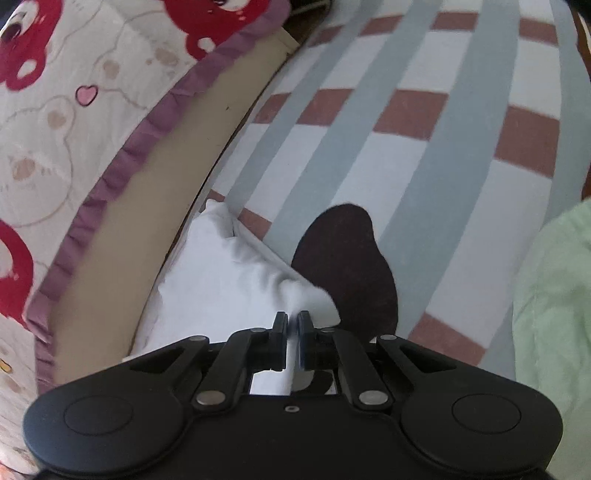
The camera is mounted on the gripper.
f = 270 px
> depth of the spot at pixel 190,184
About 46.1 centimetres from the camera.
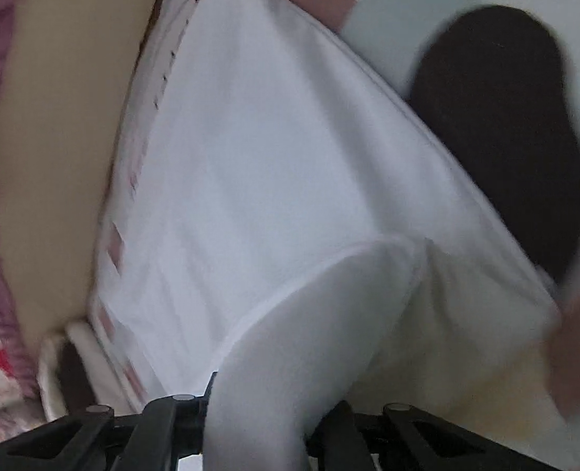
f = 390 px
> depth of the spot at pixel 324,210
About 23.7 centimetres from the camera.
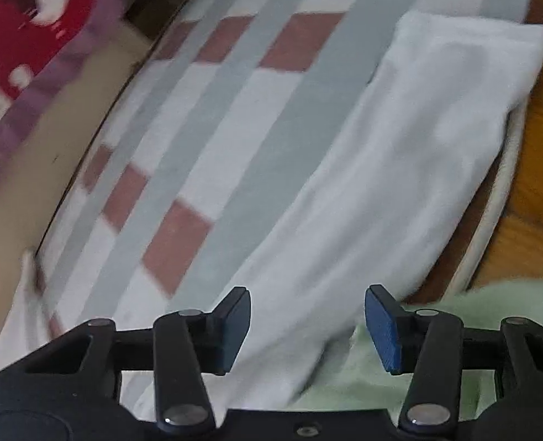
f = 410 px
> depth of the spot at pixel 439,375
About 6.5 centimetres from the camera.
